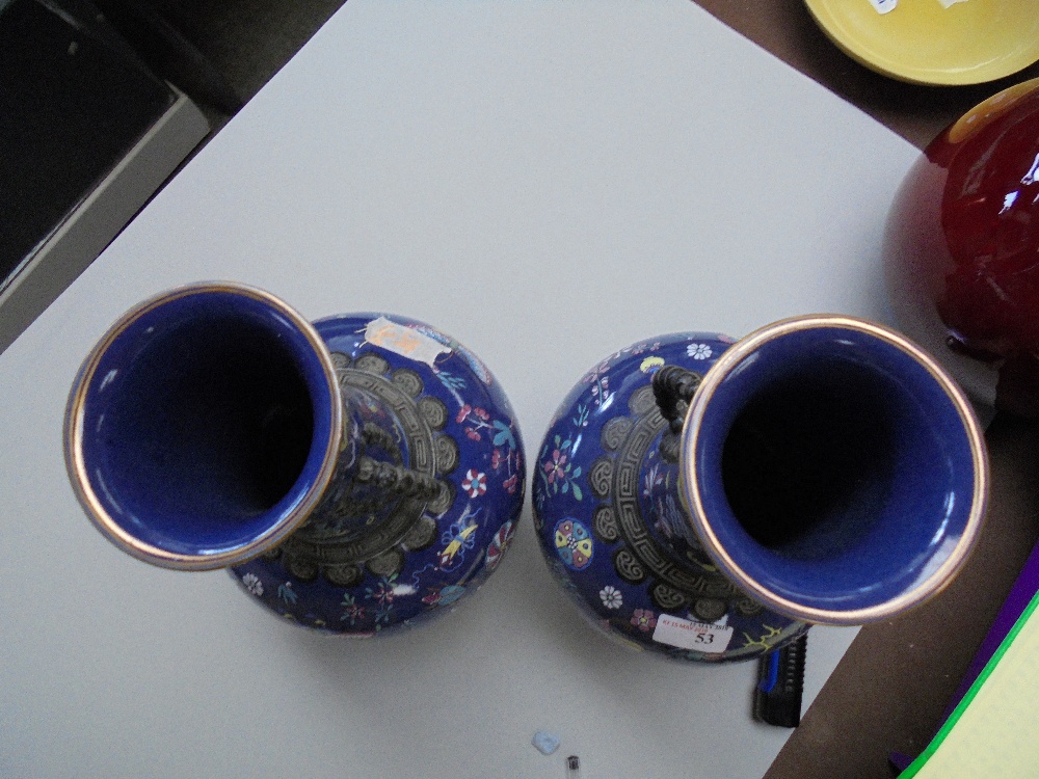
> Given the blue porcelain vase seen at [296, 454] and the ornate scrolled handle seen at [674, 394], return the one farther from the camera.
A. the ornate scrolled handle
B. the blue porcelain vase
B
> Given the vase mouth rim seen at [736, 566] and the white sticker on vase seen at [403, 341], return the one farther from the camera.
A. the white sticker on vase
B. the vase mouth rim
A
> Distance between the white sticker on vase seen at [403, 341] and the surface at [121, 347] please
A. 8.9 cm
B. 18.4 cm
B
